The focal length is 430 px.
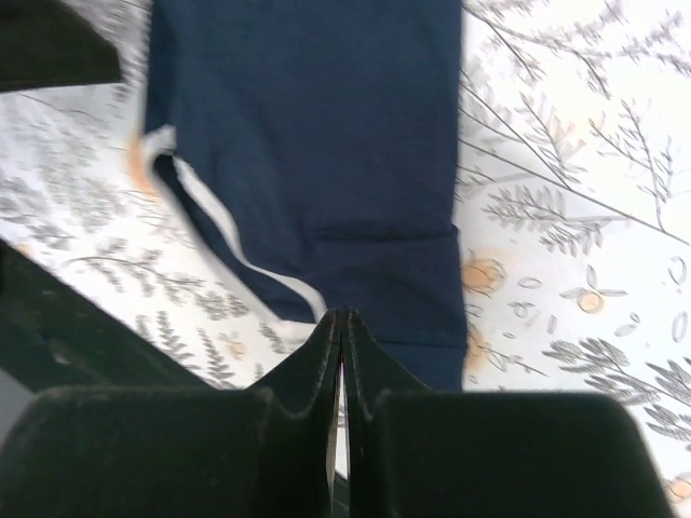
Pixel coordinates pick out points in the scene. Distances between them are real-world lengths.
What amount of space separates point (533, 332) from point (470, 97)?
0.353 ft

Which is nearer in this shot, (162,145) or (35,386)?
(162,145)

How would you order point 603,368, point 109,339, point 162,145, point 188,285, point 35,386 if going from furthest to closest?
1. point 35,386
2. point 109,339
3. point 188,285
4. point 162,145
5. point 603,368

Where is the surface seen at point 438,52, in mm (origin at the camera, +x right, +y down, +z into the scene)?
(37, -84, 168)

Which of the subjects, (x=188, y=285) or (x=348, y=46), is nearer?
(x=348, y=46)

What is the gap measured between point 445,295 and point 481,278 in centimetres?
1.8

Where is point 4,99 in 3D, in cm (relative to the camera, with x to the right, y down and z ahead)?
(-21.0, -10.1, 25.8)

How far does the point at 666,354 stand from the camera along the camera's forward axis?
0.177m

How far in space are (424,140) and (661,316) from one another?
4.82 inches

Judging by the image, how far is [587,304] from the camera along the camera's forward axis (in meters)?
0.182

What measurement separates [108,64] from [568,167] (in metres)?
0.185

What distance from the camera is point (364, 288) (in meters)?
0.208

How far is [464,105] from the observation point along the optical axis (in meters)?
0.175

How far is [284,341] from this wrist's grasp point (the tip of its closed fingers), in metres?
0.101

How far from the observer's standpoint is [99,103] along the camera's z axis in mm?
235

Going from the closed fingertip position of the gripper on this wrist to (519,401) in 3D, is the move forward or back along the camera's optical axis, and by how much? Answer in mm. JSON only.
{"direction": "back", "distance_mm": 115}

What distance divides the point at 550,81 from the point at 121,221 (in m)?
0.239

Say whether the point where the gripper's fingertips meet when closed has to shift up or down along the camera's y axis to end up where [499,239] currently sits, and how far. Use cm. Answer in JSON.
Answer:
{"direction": "up", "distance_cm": 3.0}

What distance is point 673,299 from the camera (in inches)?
6.72

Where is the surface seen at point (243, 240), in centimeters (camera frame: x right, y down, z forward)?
(-5.2, -1.2, 21.7)

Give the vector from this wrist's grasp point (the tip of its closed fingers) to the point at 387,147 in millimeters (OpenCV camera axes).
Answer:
(19, -69, 34)

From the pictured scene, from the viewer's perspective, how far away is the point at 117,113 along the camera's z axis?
0.766 ft

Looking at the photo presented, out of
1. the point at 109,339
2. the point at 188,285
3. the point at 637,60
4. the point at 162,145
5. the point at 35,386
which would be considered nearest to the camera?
the point at 637,60

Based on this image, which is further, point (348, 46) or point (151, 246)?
point (151, 246)

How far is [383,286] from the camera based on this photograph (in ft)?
0.671

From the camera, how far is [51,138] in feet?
0.835

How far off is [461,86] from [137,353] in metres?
0.257
